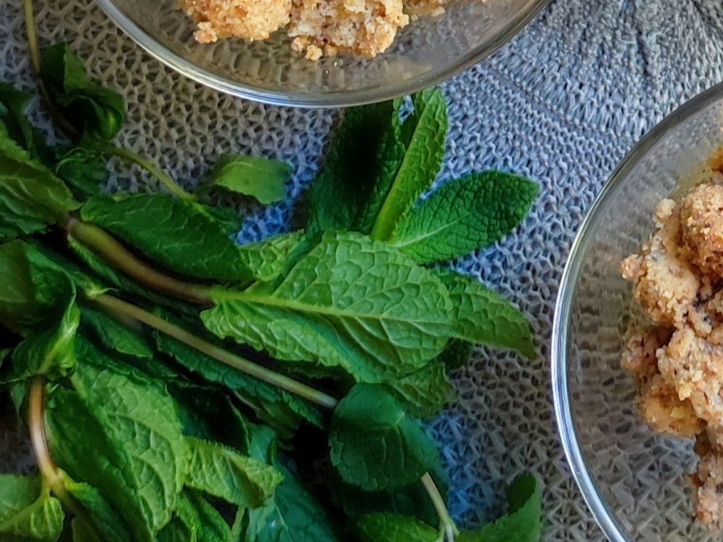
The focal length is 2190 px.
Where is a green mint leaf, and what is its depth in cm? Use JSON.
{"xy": [342, 310], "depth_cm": 41.8}
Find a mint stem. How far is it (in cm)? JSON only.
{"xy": [213, 349], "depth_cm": 42.7}
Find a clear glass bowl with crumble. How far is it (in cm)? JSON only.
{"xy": [664, 462], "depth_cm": 42.3}
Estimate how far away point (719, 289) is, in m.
0.395
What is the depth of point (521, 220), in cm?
44.5
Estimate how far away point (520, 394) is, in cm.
45.5
